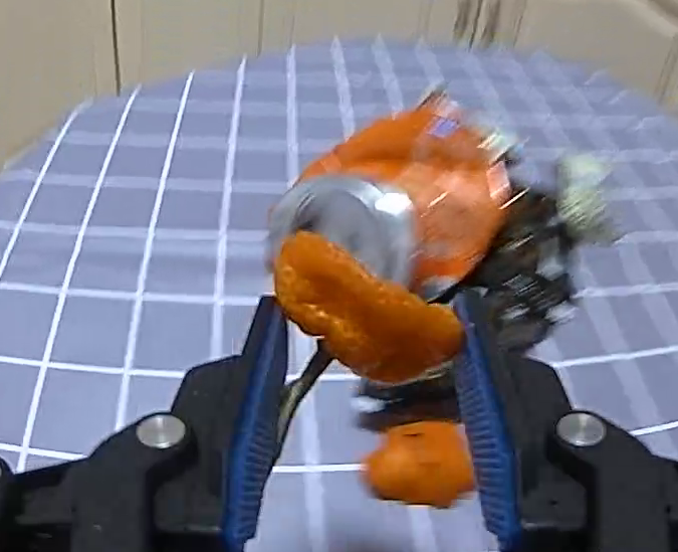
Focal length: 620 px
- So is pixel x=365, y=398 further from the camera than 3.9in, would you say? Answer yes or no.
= yes
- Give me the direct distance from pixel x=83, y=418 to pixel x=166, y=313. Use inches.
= 2.3
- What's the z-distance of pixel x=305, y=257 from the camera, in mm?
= 120
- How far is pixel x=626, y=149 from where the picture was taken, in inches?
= 14.6
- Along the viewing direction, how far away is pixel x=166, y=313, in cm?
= 24.9
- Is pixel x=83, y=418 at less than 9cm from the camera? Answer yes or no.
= no
